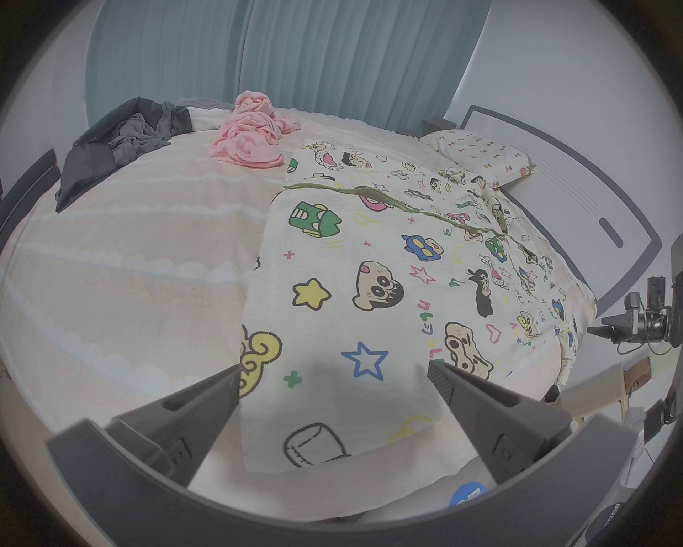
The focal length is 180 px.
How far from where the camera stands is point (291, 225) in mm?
153

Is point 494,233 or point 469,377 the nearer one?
point 469,377

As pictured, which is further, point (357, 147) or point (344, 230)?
point (357, 147)

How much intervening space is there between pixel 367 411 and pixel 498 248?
1.059 feet

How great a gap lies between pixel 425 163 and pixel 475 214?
0.35 metres

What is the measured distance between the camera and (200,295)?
103 millimetres

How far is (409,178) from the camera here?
0.32m

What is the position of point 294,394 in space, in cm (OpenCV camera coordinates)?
(-2.4, 6.2, 8.3)

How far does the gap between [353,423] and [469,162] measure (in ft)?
3.71

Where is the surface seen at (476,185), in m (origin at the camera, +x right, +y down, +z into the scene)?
(0.378, -0.245, 0.410)

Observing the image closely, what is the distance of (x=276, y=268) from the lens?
0.405ft

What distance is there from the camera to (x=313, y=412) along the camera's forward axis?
80 mm

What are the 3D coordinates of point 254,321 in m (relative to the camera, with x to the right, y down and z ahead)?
(-0.051, 0.028, 0.101)

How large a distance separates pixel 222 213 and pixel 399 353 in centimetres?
19.3

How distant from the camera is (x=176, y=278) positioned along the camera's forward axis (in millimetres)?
105

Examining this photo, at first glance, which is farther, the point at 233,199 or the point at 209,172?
the point at 209,172

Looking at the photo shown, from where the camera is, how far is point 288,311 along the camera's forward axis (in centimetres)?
10.4

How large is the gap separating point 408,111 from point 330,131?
1.39m

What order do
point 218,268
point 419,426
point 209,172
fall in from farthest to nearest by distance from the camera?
point 209,172, point 218,268, point 419,426

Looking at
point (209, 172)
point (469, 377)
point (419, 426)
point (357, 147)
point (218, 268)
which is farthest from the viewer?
point (357, 147)

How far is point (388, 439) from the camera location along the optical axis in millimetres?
78

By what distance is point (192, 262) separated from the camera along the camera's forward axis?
116 millimetres

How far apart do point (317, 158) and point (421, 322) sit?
27.0cm
